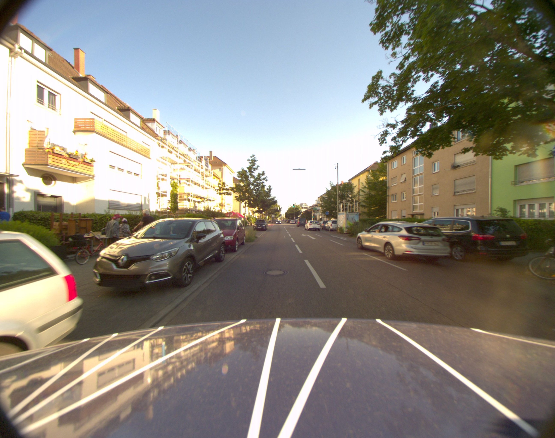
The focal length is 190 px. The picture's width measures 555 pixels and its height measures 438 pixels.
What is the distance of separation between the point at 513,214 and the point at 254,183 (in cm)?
2057

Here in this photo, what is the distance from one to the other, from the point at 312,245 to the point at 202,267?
8813mm

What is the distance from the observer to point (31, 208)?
11205 mm

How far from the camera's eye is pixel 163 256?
396 centimetres

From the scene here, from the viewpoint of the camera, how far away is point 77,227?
25.7ft

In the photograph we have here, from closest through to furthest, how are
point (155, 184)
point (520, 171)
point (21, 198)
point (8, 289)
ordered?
point (8, 289) → point (21, 198) → point (520, 171) → point (155, 184)

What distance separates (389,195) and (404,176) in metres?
4.43

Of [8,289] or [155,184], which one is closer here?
[8,289]

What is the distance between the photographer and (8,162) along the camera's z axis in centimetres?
1029

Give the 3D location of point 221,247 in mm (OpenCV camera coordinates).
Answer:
(-2064, 943, 7095)

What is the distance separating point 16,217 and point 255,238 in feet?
43.4

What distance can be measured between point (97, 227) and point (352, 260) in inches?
498

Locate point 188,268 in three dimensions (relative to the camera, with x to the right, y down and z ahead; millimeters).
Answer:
(-2075, 1087, 4482)

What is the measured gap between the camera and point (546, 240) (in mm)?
9027

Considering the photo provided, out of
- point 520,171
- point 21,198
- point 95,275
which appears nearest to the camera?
point 95,275

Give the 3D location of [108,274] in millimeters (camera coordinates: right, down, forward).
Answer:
(-3163, 993, 3631)

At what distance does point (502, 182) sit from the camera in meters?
16.2

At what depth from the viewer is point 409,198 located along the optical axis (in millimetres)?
28073

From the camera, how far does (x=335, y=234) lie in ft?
82.0

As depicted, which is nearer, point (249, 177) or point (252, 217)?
point (249, 177)

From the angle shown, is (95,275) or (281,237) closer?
(95,275)

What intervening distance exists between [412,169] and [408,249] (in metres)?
27.0

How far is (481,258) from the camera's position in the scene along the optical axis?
677 cm
